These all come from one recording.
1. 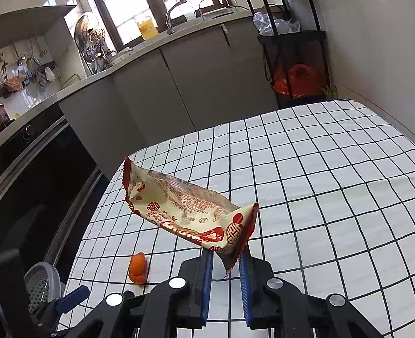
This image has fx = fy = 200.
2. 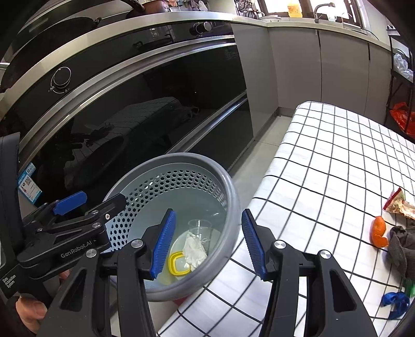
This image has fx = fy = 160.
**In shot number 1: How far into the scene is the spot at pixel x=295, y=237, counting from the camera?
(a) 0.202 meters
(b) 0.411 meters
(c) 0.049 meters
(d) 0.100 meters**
(a)

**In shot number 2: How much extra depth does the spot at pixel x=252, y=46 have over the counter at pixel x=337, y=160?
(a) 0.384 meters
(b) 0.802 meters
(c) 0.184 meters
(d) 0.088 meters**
(a)

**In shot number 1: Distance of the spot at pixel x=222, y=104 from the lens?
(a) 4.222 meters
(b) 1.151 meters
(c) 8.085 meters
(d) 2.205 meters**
(b)

